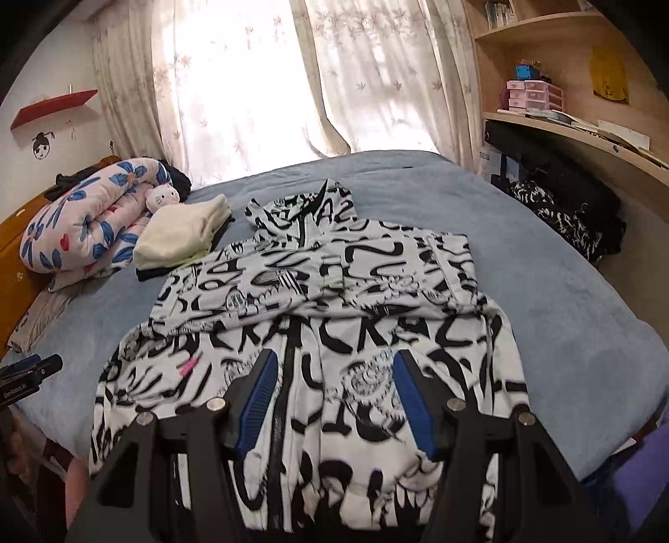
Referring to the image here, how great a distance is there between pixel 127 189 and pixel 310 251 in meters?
0.949

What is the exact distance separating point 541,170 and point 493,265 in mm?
762

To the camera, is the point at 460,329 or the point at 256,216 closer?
the point at 460,329

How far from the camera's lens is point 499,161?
1.019 meters

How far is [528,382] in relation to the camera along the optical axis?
216 mm

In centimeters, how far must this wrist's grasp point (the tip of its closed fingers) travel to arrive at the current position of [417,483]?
13.9

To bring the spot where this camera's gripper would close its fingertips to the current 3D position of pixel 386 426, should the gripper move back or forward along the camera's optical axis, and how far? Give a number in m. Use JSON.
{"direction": "forward", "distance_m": 0.083}

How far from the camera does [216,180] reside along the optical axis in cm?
136.0

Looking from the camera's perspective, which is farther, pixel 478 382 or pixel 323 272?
pixel 323 272

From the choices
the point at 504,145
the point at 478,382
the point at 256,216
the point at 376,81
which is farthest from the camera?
the point at 376,81

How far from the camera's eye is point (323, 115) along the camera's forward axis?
114.8cm

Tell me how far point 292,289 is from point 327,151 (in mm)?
1191

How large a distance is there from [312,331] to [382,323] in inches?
3.90

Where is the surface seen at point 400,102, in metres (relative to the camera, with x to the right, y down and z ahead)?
(0.377, -1.079, 1.161)

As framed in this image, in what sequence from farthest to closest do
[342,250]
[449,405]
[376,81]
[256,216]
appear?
[376,81]
[256,216]
[342,250]
[449,405]

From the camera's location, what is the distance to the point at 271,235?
0.624m

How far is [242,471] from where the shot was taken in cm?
18.0

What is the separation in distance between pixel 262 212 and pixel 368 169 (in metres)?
0.550

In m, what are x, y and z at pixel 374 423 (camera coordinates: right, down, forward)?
(0.037, 0.129, 0.219)

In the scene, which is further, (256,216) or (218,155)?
(218,155)

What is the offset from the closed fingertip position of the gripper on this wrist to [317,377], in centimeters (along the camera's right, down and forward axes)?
(-2.2, 6.3, 14.1)

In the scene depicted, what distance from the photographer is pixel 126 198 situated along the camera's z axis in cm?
78.1

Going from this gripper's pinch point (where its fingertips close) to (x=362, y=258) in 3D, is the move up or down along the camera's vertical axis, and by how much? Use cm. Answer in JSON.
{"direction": "up", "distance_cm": 9.4}

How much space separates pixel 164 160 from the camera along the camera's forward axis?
4.090 ft

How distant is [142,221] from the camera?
2.887ft

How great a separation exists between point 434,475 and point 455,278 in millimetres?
294

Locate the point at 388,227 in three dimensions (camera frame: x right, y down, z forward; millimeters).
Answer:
(123, -141, 577)
